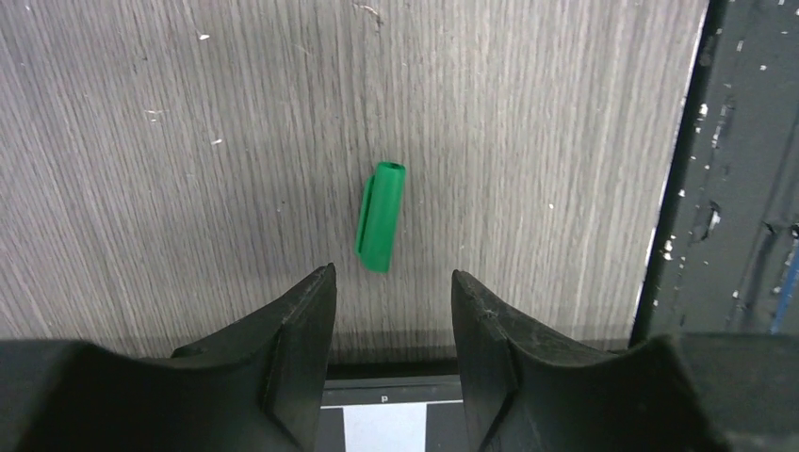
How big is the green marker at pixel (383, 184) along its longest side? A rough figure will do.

4 centimeters

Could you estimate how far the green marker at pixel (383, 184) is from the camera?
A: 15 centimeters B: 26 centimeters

A

